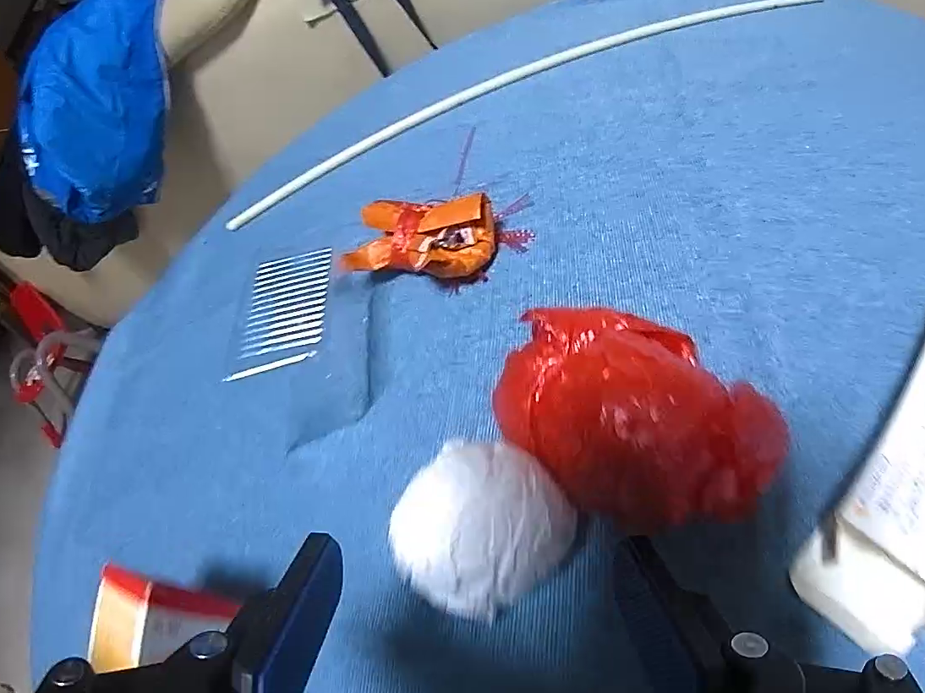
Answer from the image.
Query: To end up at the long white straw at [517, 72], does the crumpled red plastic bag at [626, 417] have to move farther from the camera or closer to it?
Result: Farther.
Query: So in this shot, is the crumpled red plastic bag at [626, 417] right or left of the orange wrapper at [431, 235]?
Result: Right.
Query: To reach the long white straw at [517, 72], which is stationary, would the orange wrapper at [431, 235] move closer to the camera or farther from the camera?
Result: Farther.
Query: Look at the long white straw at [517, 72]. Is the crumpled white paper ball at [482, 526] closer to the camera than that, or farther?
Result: Closer.
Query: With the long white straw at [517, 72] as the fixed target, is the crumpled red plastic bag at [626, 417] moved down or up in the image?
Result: Up.
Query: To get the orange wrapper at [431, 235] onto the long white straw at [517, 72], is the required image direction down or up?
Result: Up.
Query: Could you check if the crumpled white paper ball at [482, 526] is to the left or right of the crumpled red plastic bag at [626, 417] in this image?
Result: Left.
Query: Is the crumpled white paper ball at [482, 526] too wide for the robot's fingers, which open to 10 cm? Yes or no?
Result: No.
